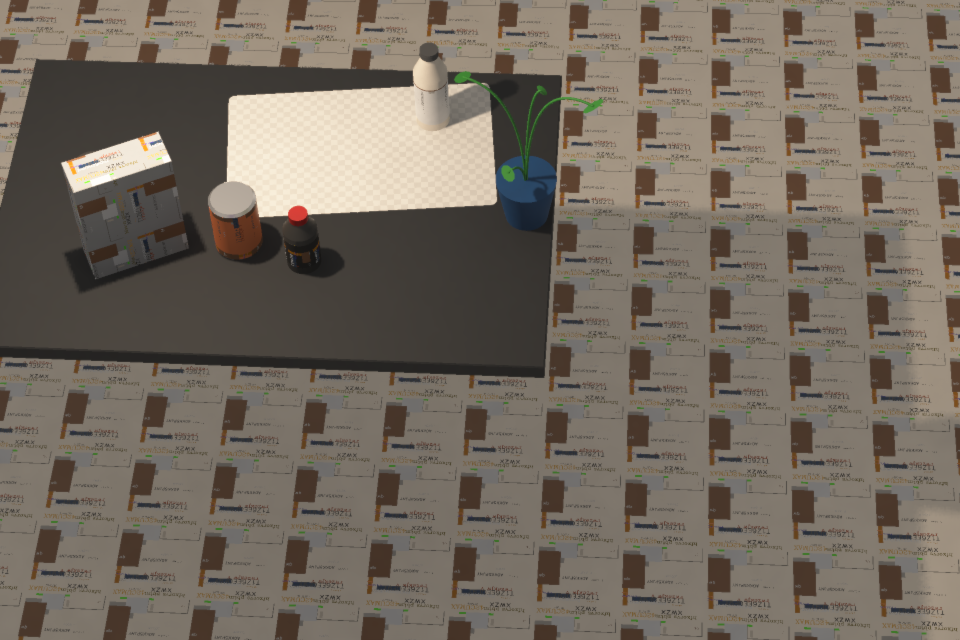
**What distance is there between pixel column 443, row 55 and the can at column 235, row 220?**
1.54 m

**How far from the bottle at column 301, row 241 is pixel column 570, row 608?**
1.00 m

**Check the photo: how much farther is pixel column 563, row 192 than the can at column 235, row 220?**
1.22 m

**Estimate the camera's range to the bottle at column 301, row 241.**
3.55 m

